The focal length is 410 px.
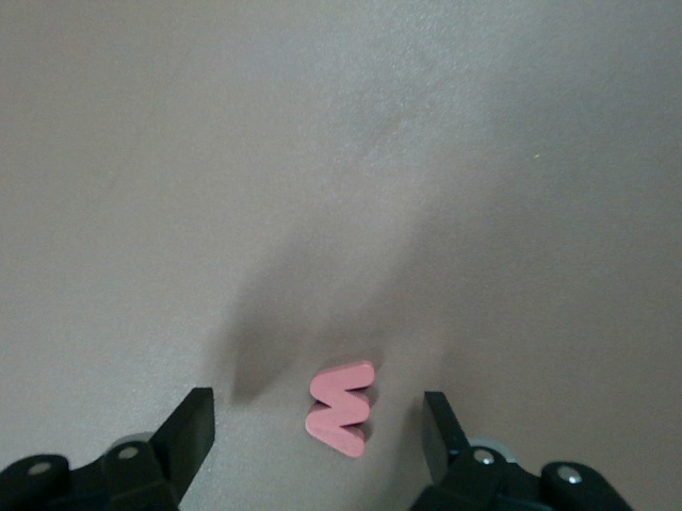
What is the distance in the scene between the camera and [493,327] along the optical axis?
162 mm

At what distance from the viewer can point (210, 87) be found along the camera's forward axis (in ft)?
0.546

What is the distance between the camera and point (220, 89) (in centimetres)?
16.6

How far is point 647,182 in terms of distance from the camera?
16.1cm

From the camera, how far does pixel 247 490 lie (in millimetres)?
165

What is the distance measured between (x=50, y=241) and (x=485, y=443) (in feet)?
0.631

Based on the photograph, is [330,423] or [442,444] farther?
[330,423]

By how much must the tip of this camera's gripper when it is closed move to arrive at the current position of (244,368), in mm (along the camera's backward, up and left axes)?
(-1, 19, 30)

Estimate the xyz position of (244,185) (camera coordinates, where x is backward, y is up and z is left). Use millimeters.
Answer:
(-166, 30, 40)

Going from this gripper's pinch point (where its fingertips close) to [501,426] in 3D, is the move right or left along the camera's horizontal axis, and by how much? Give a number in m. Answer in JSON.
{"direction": "right", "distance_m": 0.072}

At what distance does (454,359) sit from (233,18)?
0.163 meters

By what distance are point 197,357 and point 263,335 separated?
0.093 feet

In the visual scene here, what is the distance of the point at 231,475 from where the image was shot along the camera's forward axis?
6.50 inches

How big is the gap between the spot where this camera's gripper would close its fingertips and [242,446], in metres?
0.033

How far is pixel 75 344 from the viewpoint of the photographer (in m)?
0.167

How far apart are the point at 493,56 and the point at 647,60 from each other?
60 mm

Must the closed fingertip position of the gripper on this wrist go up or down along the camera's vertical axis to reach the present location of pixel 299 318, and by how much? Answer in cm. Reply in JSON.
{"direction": "up", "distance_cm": 3.9}

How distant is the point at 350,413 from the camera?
156mm

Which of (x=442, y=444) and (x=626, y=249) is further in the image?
(x=626, y=249)

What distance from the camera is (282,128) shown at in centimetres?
16.5

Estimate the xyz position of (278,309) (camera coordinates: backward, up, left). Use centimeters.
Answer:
(-16.5, -2.0, 2.6)

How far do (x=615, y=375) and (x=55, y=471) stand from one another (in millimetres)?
187

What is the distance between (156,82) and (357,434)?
0.531ft

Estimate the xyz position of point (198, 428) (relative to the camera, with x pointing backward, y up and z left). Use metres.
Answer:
(-0.138, -0.057, 0.049)
